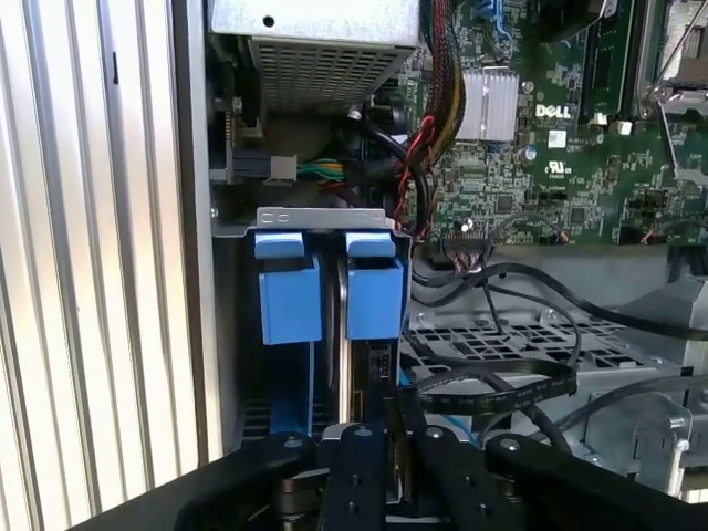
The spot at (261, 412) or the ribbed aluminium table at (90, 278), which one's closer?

The spot at (261, 412).

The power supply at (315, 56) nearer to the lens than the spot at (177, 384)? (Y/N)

Y.

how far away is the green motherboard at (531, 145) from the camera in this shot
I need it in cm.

About 29 centimeters.

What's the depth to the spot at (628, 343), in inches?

About 11 inches.

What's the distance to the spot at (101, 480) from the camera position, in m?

About 0.32 meters.

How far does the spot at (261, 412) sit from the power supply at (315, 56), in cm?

About 18 centimeters.

